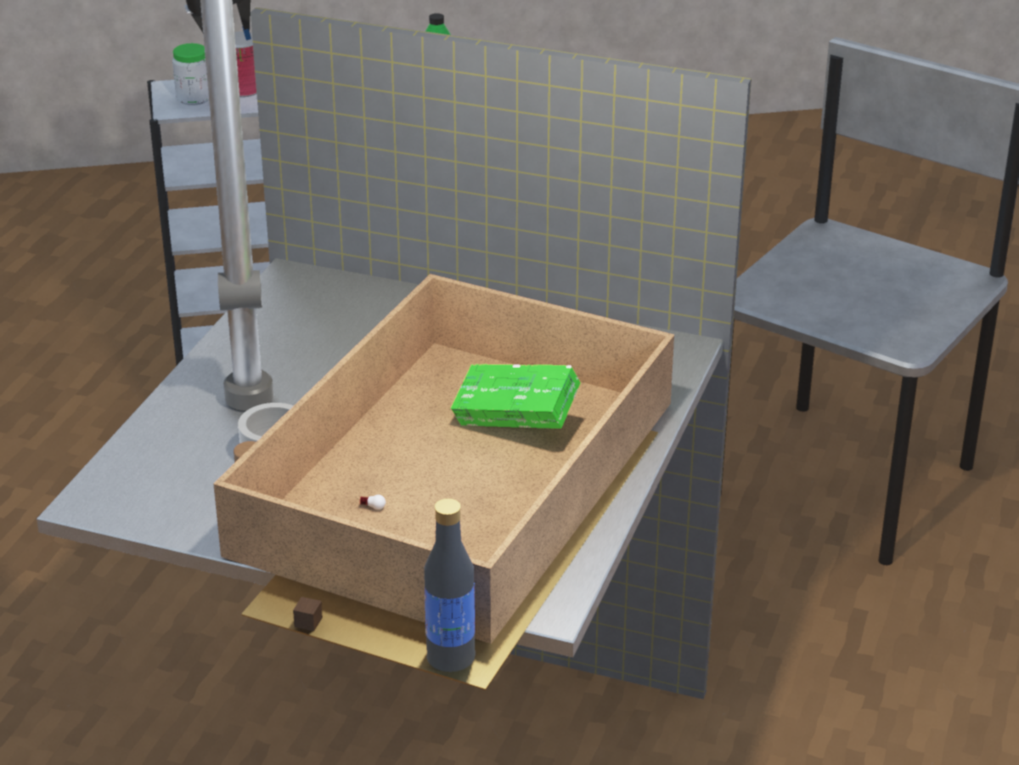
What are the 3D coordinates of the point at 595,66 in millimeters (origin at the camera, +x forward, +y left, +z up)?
(2886, -127, 465)

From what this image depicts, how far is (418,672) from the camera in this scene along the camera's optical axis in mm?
3524

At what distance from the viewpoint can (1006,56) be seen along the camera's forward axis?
216.82 inches

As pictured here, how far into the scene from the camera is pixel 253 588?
372.3 centimetres

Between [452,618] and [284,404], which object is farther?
[284,404]

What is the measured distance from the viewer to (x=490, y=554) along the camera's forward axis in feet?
8.526

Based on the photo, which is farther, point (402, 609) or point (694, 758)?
point (694, 758)

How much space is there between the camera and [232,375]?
2.909 m

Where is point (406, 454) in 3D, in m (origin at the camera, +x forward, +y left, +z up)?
(2.791, 0.147, -0.102)

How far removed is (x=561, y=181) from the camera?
3008 mm

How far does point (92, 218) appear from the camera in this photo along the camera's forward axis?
4950 millimetres

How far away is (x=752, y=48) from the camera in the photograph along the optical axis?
535.2 cm

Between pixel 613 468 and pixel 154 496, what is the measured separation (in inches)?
25.11

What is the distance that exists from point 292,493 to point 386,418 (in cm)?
22.0

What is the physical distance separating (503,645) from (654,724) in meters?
1.031

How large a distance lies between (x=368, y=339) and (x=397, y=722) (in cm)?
88.0

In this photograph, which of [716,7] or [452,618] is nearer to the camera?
[452,618]
